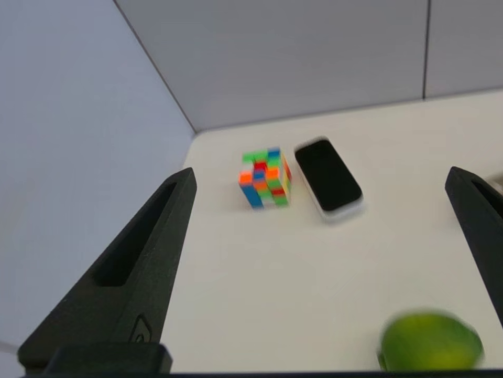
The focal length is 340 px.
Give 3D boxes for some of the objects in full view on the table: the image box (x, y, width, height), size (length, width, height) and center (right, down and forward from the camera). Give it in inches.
1. colorful puzzle cube: [239, 148, 53, 60]; [2.5, 2.3, 2.4]; [1.1, -0.4, 18.8] in

